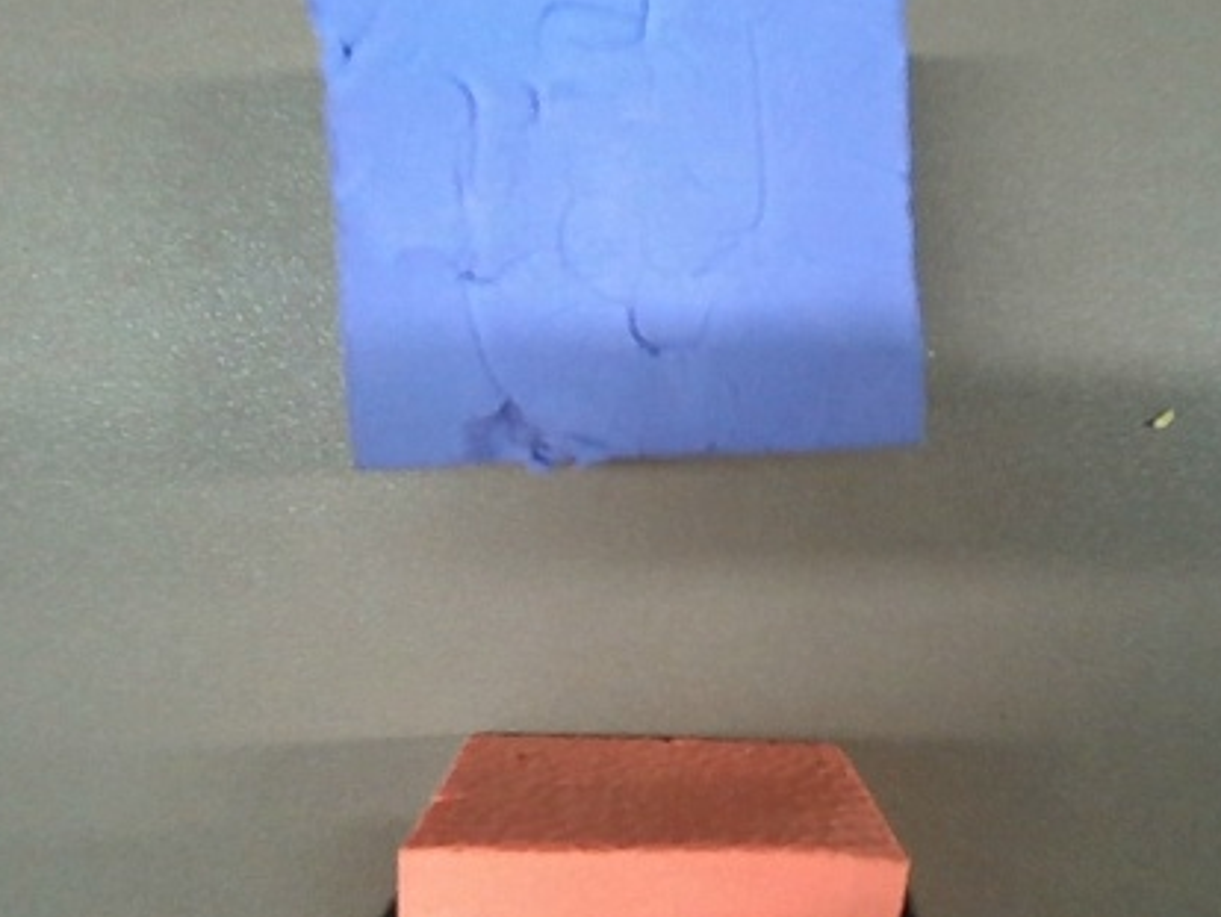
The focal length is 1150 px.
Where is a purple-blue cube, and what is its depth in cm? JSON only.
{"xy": [614, 95], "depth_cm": 11.5}
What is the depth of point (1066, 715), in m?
0.188
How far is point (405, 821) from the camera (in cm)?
18.6
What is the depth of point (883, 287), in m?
0.119
